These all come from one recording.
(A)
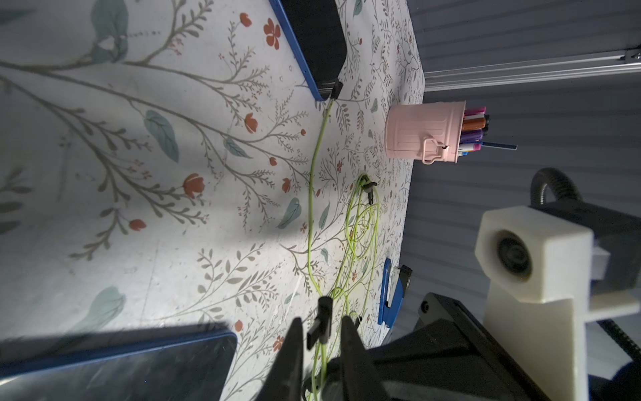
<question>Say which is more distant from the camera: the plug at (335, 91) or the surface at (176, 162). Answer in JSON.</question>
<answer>{"estimate": "plug at (335, 91)"}</answer>
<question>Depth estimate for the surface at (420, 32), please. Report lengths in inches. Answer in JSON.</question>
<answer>{"estimate_in": 20.8}</answer>
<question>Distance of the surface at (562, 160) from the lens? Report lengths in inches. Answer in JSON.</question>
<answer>{"estimate_in": 21.7}</answer>
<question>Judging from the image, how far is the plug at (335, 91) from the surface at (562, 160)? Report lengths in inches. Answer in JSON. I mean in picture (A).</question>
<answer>{"estimate_in": 26.2}</answer>
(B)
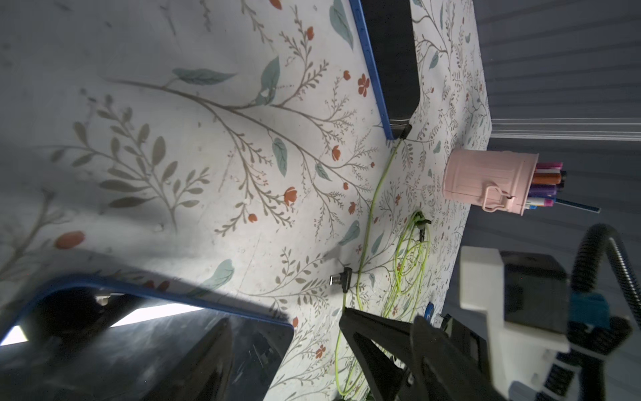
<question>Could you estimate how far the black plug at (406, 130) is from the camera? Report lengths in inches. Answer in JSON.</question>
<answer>{"estimate_in": 9.8}</answer>
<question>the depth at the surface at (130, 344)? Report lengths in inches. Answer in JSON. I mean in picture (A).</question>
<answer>{"estimate_in": 4.1}</answer>
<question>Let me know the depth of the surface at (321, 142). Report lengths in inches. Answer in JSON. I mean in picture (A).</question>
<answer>{"estimate_in": 8.9}</answer>
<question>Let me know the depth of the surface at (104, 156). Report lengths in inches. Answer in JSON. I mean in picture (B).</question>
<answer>{"estimate_in": 3.4}</answer>
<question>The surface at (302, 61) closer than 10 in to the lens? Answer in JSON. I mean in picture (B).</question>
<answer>{"estimate": true}</answer>
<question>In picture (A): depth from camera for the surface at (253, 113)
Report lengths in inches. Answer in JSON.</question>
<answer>{"estimate_in": 5.9}</answer>
